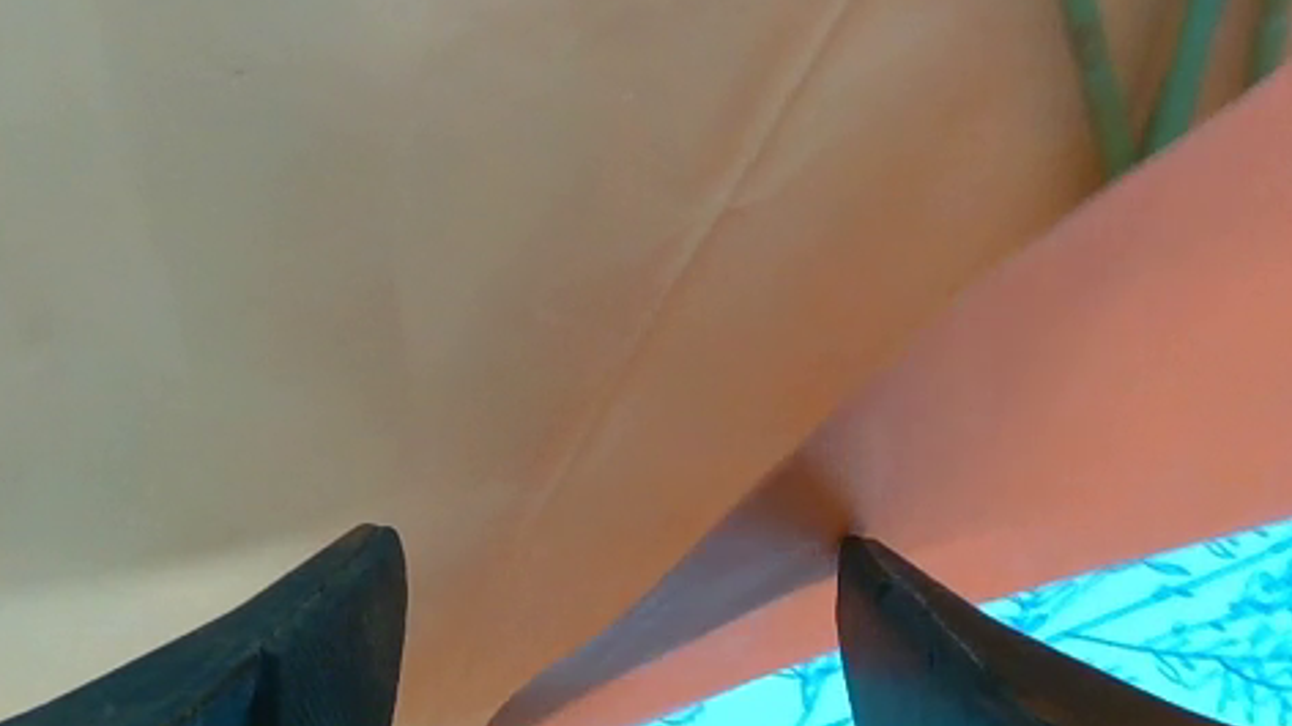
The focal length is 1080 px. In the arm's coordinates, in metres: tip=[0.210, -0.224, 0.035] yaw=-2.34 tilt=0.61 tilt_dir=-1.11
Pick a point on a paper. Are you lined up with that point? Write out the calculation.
Paper: pixel (294, 171)
Spot straight below the gripper: (580, 486)
Offset right in the image: about -0.040 m
Offset up in the image: about 0.052 m
Image right, in the arm's axes = (cos(yaw), sin(yaw)) = (cos(-2.34), sin(-2.34)) = (-0.696, -0.718)
Image up, in the arm's axes = (-sin(yaw), cos(yaw)) = (0.718, -0.696)
Move = offset right * image right + offset up * image up = -0.040 * (-0.696, -0.718) + 0.052 * (0.718, -0.696) = (0.065, -0.007) m
Goal = tip + move = (0.210, -0.224) + (0.065, -0.007) = (0.275, -0.231) m
Distance to move = sqrt(0.065^2 + (-0.007)^2) = 0.065 m
Lined up (within 0.02 m)? 0.065 >= 0.02, so no
